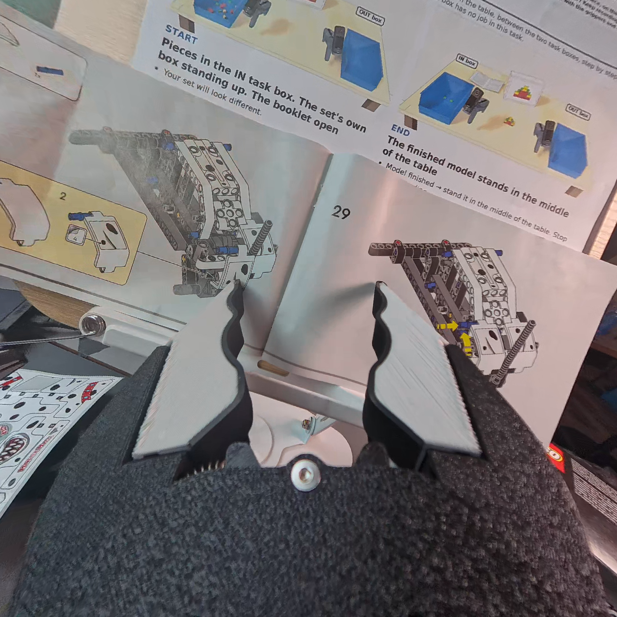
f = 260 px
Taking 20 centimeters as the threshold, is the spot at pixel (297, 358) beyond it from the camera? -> No
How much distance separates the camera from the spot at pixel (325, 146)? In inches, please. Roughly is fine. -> 6
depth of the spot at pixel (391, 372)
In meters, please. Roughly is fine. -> 0.08
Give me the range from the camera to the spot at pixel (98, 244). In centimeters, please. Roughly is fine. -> 14
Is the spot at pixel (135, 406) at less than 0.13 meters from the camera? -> Yes
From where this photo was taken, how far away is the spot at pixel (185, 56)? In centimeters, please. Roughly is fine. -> 13
